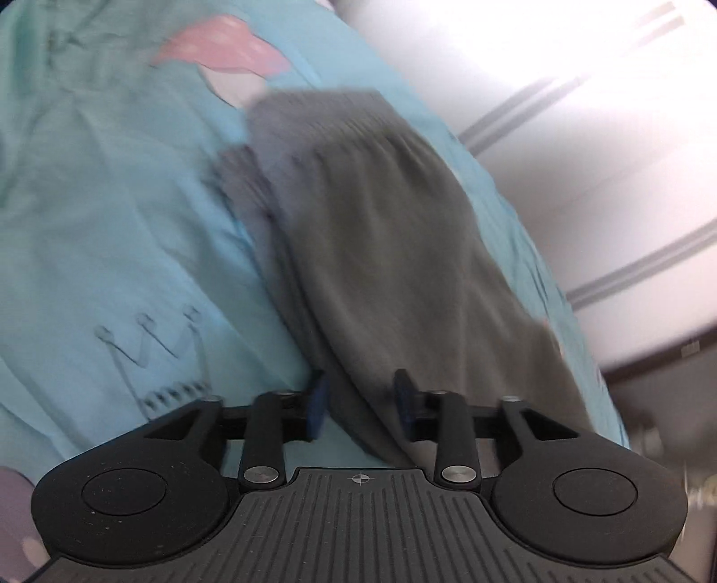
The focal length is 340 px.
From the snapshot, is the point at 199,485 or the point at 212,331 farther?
the point at 212,331

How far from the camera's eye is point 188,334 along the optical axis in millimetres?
143

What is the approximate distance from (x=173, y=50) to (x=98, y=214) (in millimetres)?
171

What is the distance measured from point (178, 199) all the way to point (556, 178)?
1373 mm

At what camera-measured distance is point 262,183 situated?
0.187 m

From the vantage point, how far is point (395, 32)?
1.021 meters

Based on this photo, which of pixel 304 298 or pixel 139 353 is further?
pixel 304 298

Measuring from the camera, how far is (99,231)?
12.5 centimetres

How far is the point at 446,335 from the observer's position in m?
0.218

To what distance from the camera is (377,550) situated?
1.67 inches

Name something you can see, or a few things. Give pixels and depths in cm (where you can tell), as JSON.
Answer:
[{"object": "light blue bedsheet", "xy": [112, 224], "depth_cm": 13.1}, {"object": "grey pants", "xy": [381, 233]}]

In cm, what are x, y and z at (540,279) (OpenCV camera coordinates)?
(30.1, -3.2, 51.1)

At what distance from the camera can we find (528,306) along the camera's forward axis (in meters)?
0.414

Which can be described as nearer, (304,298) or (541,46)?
(304,298)

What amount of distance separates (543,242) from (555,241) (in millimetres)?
55

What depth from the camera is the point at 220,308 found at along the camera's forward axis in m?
0.159

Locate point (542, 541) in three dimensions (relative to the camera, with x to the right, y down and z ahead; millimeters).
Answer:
(30, 41, 39)

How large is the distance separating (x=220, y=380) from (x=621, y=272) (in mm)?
1620
